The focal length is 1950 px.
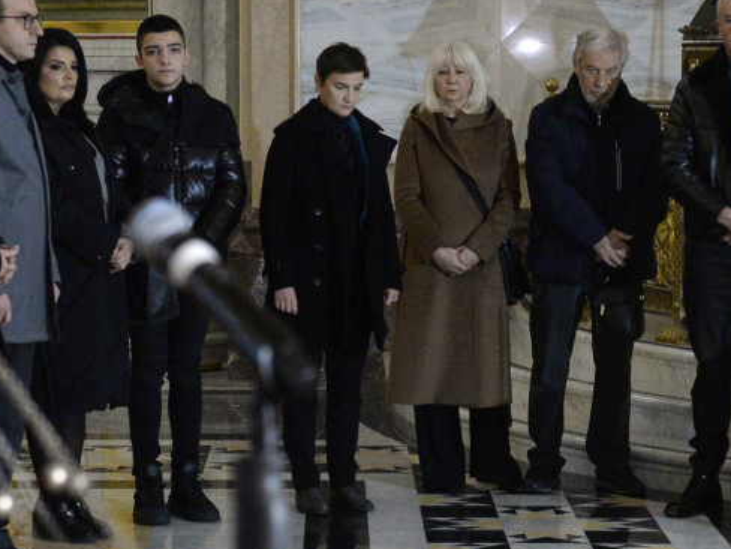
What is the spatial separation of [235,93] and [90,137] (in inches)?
170

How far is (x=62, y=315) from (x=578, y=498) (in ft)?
6.98

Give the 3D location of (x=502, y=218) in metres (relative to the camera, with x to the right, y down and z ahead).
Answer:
(0.49, -0.20, 7.00)

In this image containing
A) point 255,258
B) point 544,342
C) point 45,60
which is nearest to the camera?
point 45,60

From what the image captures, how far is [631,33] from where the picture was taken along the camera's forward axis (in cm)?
983

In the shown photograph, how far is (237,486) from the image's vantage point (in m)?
1.72

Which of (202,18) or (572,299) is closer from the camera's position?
(572,299)

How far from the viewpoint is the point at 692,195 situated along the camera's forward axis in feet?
21.6

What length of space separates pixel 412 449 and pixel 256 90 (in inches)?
96.1

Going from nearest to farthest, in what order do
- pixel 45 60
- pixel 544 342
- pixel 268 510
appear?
pixel 268 510
pixel 45 60
pixel 544 342

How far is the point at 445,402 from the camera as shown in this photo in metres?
7.01

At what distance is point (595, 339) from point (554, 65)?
303 cm

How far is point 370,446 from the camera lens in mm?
8338

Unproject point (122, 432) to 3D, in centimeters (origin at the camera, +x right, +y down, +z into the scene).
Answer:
(-108, 70, 857)

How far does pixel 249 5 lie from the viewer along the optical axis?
33.0 feet

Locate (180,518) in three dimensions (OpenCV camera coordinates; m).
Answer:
(-0.64, 0.84, 6.67)

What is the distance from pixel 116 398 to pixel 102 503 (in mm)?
667

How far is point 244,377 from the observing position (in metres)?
9.60

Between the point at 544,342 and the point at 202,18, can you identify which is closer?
the point at 544,342

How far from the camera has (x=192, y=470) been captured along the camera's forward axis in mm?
6661

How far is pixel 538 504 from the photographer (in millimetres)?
7002

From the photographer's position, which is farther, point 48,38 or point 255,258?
point 255,258

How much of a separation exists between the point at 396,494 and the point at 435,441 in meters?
0.24
